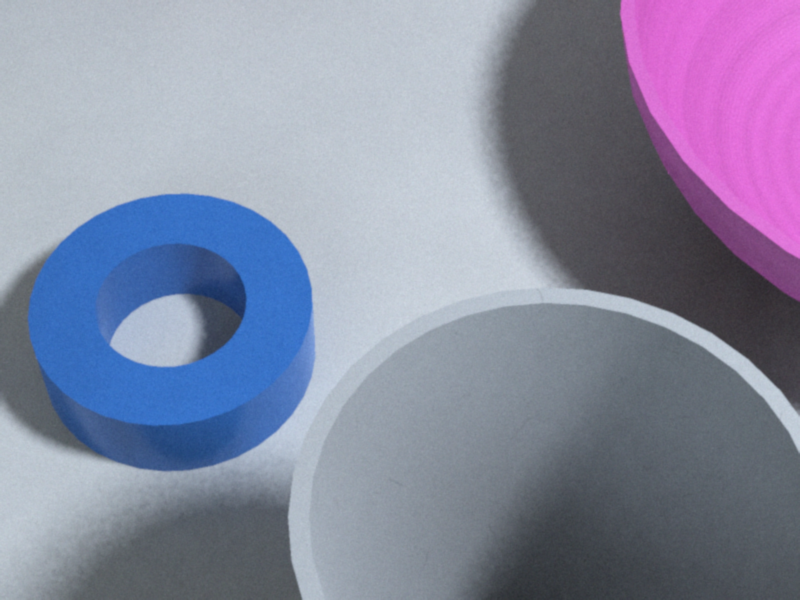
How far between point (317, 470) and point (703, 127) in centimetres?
17.5

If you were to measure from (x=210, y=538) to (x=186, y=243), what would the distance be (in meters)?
0.065

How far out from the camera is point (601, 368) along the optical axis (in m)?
0.260

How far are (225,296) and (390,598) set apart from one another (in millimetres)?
96

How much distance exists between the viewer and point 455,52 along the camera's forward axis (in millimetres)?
405

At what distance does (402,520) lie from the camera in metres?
0.275

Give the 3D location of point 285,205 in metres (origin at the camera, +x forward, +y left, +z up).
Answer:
(0.375, 0.027, 0.022)

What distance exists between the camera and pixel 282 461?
0.335 meters

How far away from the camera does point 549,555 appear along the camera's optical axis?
30.0 centimetres

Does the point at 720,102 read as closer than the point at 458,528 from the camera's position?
No

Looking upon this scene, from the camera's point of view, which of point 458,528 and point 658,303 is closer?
point 458,528

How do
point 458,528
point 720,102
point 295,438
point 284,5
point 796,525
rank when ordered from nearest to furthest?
point 796,525
point 458,528
point 295,438
point 720,102
point 284,5

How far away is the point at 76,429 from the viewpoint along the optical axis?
333 millimetres

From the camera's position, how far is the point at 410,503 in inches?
10.81

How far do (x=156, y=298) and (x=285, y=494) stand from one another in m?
0.059

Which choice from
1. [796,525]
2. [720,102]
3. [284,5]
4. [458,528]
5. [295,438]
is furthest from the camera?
[284,5]

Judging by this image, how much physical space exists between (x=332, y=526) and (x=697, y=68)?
18.1 centimetres

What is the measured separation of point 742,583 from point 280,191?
0.537 ft

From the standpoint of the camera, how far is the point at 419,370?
252 millimetres

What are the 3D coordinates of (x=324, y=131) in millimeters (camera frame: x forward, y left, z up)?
(389, 19, 42)

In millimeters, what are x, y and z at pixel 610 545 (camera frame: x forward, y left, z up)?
(291, -39, -45)

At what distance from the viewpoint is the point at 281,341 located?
0.330 metres

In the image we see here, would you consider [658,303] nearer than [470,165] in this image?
Yes
